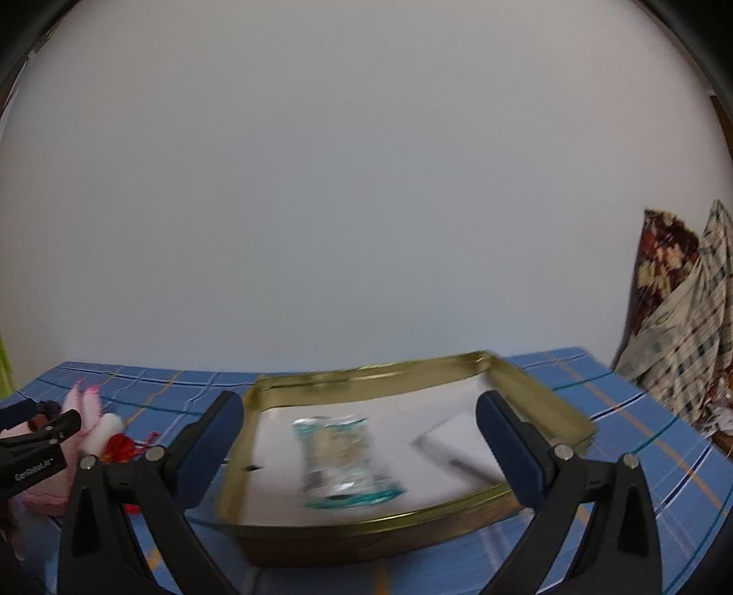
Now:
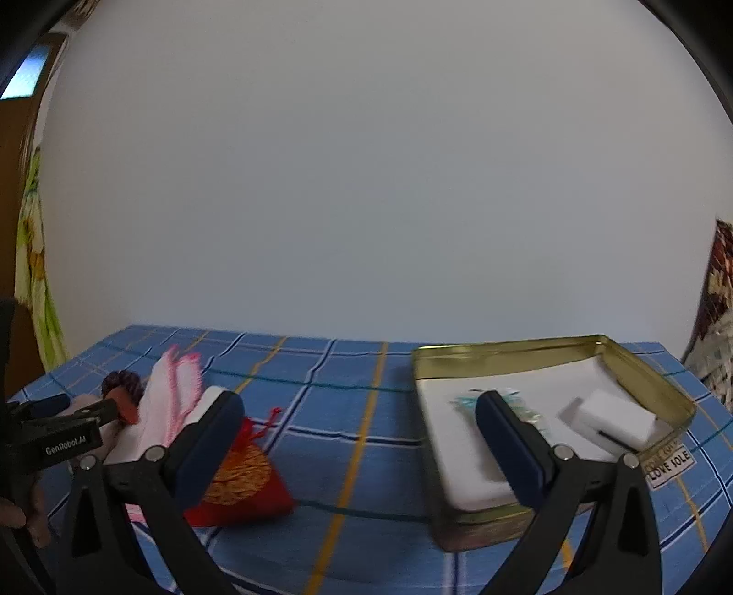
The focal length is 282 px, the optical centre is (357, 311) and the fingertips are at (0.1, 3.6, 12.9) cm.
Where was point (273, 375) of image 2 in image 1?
[162, 405]
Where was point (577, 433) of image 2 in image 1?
[431, 463]
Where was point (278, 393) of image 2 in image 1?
[160, 420]
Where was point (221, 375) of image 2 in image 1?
[122, 405]
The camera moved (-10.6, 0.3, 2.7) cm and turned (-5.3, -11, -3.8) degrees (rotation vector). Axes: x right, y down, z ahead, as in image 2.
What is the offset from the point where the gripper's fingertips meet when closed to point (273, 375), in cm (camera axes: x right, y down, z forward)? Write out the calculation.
Same point in image 1: (162, 405)
Lens distortion: too large to triangulate
Depth by eye: about 32.6 cm
Right of the camera: about -10.2 cm
Down from the camera: about 7.7 cm
Offset = (right, down, depth) - fingertips = (-10.2, 7.7, 32.6) - (0.1, 3.6, 12.9) = (-10.3, 4.1, 19.7) cm
Between the fingers? no
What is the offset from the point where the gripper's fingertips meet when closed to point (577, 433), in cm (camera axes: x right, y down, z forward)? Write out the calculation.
Same point in image 1: (431, 463)
Lens distortion: too large to triangulate
Depth by eye: about 18.1 cm
Right of the camera: about 20.2 cm
Down from the camera: about 11.2 cm
Offset = (right, down, depth) - fingertips = (20.2, 11.2, 18.1) - (0.1, 3.6, 12.9) = (20.1, 7.6, 5.2) cm
Between the fingers? no
